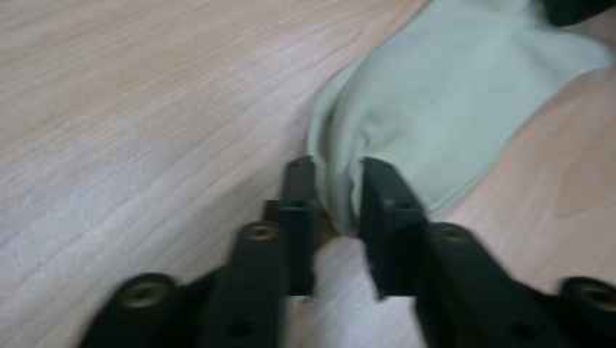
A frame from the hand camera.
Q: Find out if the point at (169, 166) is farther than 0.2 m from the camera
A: no
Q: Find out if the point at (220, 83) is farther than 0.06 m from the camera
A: yes
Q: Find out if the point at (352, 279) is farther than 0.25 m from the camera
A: no
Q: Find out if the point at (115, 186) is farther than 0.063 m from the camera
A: yes
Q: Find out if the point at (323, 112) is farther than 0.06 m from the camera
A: yes
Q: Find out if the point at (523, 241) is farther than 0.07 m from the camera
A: yes
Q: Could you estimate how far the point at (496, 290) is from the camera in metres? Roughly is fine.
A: ~0.05 m
